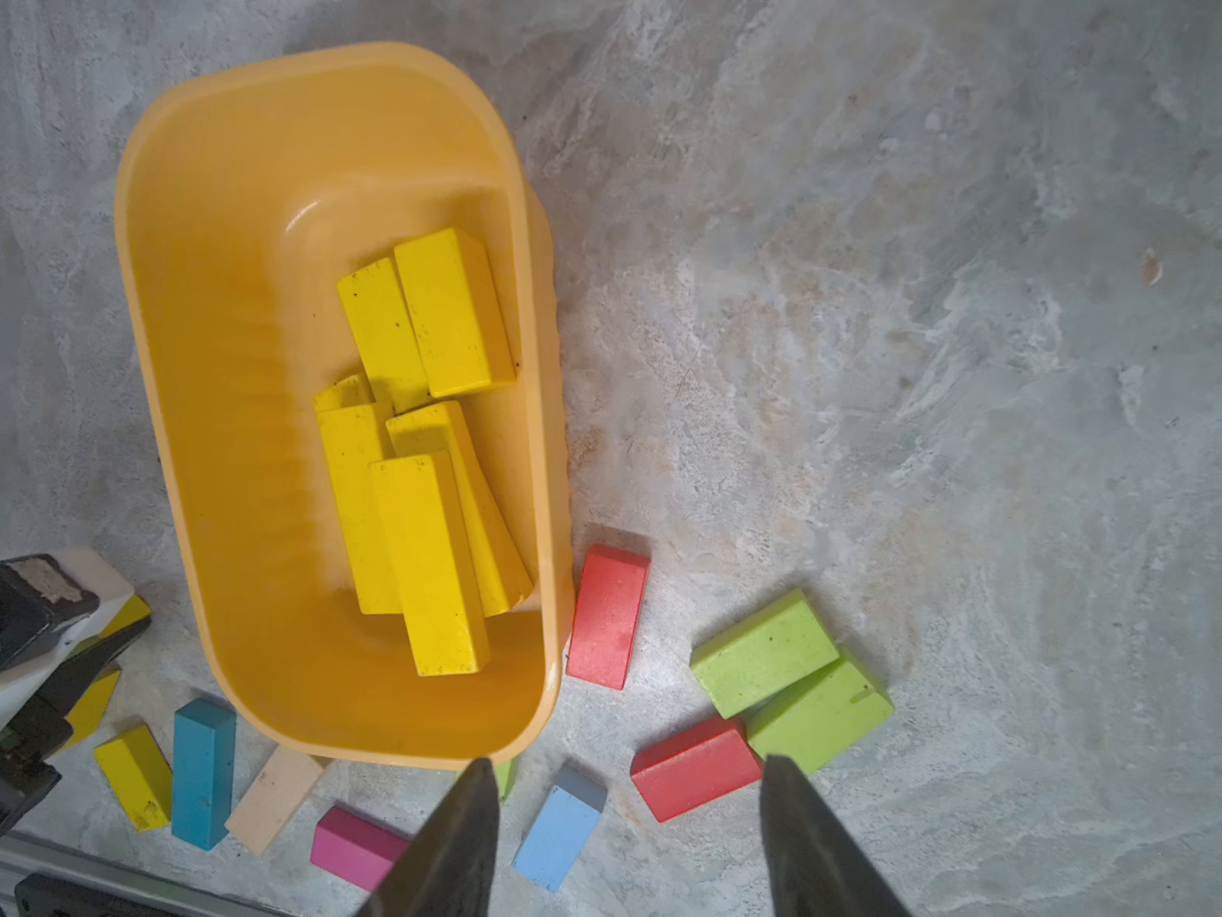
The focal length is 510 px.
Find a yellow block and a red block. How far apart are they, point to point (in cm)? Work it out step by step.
Yellow block: at (444, 259), depth ≈ 20.5 cm
Red block: at (704, 762), depth ≈ 24.6 cm
Gap in the image plane ≈ 23.5 cm
Depth gap = 24.6 − 20.5 = 4.1 cm
Total distance = √(gap in the image plane² + depth gap²) = √(23.5² + 4.1²) = 23.9 cm
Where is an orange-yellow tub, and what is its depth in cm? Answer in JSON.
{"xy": [302, 160], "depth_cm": 21.5}
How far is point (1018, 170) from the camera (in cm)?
19.4
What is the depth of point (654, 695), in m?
0.261
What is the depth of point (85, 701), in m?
0.319
